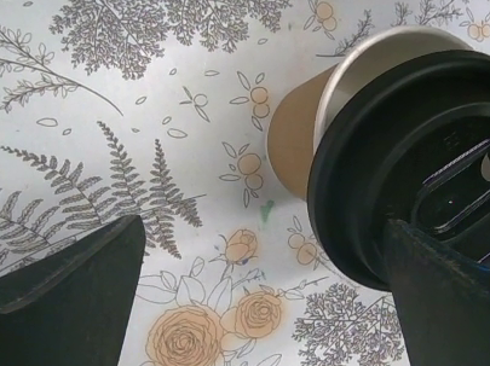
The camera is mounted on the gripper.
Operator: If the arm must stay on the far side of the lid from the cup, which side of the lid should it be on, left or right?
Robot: right
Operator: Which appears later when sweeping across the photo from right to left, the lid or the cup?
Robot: the cup
